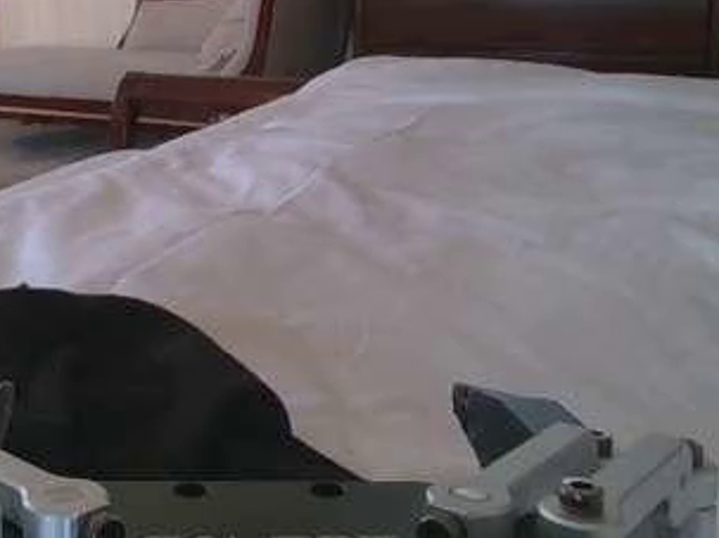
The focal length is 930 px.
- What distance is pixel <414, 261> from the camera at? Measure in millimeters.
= 702
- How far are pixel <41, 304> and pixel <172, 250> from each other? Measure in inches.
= 9.2
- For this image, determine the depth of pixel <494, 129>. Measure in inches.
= 43.5
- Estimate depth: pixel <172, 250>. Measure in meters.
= 0.682
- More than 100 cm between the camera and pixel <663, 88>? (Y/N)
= Y
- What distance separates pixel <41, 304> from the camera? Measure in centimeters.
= 45.3
